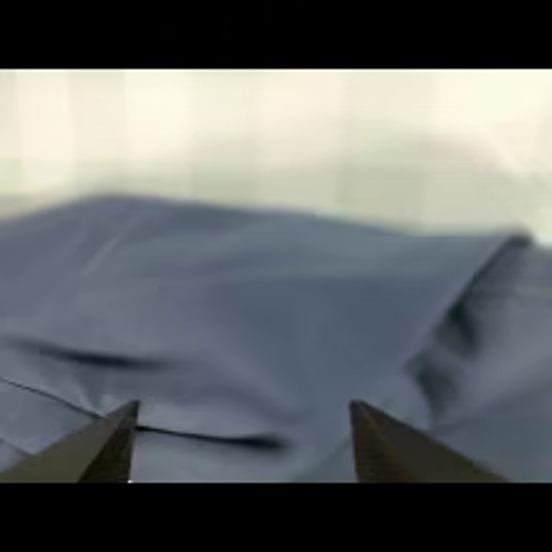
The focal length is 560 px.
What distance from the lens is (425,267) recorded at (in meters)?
0.252

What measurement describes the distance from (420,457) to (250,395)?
15.4 centimetres

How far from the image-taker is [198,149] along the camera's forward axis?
290 mm

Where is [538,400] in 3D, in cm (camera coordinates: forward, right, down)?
(24.3, 12.8, 4.0)

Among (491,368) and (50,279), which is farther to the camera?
(50,279)

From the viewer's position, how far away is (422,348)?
0.851 ft

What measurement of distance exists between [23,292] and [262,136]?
0.176m

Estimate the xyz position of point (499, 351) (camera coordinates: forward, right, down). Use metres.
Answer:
(0.246, 0.113, 0.019)

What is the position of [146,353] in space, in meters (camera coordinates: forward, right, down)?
(0.317, -0.052, 0.026)

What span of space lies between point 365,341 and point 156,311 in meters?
0.114

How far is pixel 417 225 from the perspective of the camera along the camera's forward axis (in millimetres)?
250

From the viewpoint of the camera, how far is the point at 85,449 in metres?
0.150

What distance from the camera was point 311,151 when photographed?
264 millimetres

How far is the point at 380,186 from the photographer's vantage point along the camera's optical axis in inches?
9.96

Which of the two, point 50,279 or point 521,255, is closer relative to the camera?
point 521,255

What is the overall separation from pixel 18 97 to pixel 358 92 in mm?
205

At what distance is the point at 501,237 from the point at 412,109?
0.215 feet

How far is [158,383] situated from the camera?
0.317 metres

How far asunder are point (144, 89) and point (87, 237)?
88 millimetres

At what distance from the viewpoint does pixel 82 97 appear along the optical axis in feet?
1.033
